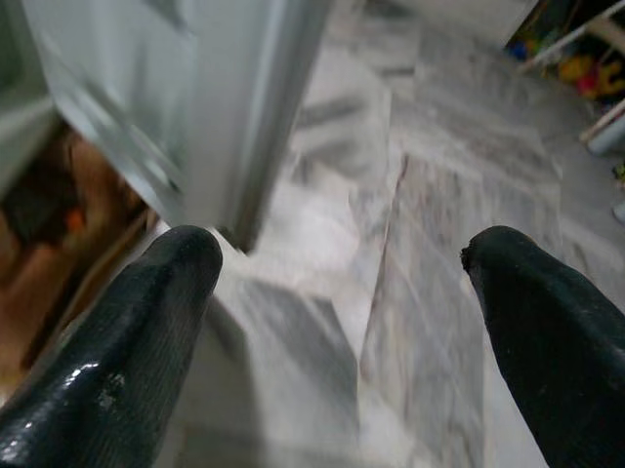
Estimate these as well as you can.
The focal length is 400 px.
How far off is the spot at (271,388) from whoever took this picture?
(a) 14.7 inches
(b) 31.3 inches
(b) 31.3 inches

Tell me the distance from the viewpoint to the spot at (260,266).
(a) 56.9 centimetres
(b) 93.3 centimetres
(b) 93.3 centimetres

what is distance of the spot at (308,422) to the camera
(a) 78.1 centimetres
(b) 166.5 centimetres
(a) 78.1 centimetres

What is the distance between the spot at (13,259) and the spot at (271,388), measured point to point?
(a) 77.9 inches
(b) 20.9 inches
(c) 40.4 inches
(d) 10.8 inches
(b) 20.9 inches

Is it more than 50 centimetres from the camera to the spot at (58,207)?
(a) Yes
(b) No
(a) Yes

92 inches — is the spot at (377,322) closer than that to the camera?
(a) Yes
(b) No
(a) Yes

